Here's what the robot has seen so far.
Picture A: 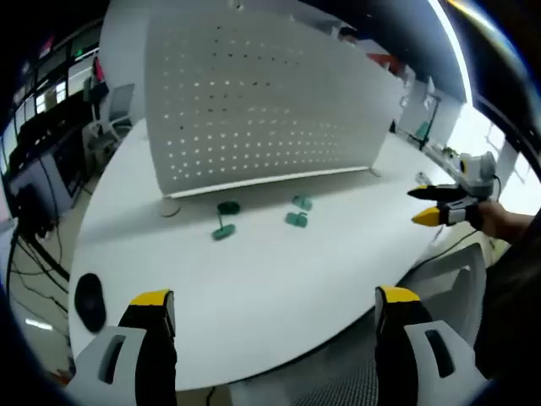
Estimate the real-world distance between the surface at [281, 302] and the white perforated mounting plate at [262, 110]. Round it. Best guess: 13 in.
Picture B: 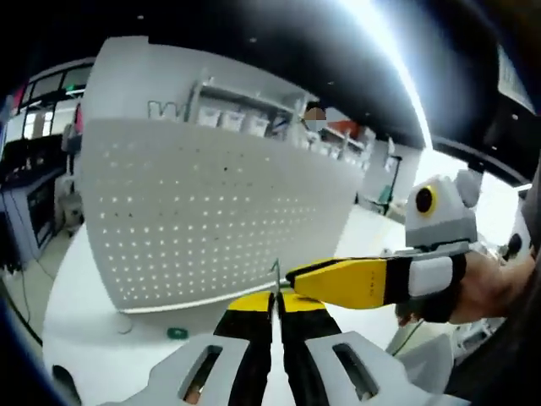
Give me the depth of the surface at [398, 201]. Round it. Roughly 130 in.
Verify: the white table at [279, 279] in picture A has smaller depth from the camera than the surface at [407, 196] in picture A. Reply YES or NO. YES
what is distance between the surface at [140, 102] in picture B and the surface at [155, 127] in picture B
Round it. I'd say 104 in.
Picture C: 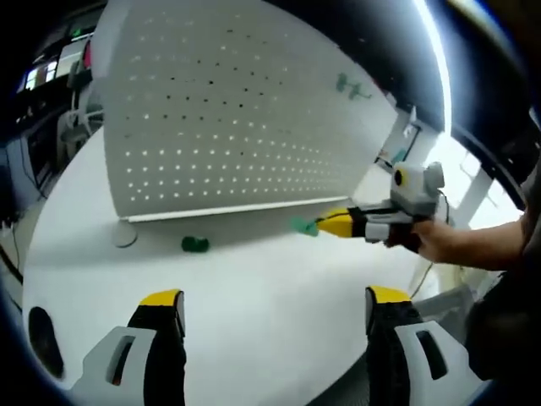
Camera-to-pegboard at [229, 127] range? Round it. That's 9 in.
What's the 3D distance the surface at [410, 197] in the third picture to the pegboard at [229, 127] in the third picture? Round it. Close to 11 in.
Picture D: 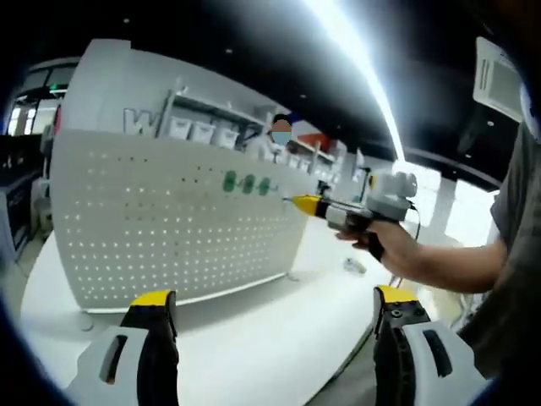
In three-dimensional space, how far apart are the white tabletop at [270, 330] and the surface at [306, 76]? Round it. Straight line: 123 in.
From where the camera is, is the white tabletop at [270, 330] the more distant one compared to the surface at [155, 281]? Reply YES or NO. YES
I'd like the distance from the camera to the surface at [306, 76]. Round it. It's about 90 in away.
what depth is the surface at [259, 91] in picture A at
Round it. Estimated at 11 in.
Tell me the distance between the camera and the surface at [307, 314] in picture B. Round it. It's about 3 in away.
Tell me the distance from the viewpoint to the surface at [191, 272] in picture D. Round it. Roughly 14 in.
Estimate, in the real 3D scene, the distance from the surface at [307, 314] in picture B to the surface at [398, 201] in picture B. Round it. Roughly 168 in in a straight line.
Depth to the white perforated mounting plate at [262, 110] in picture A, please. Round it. Estimated at 12 in.
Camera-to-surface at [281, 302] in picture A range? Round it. It's roughly 9 in from the lens.
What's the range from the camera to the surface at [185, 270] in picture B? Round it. It's roughly 12 in from the lens.
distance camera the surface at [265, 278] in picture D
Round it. It's about 23 in away.
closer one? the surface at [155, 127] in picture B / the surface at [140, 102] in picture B the surface at [155, 127] in picture B
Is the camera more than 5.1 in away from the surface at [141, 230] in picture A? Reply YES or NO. YES
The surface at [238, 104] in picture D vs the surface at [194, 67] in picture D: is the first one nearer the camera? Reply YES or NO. NO
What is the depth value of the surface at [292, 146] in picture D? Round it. The camera is 147 in from the surface at [292, 146] in picture D.
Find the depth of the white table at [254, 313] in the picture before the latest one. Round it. The depth is 8 in.
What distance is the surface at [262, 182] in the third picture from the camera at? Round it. Depth: 14 in.
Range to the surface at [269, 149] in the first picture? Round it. About 15 in.
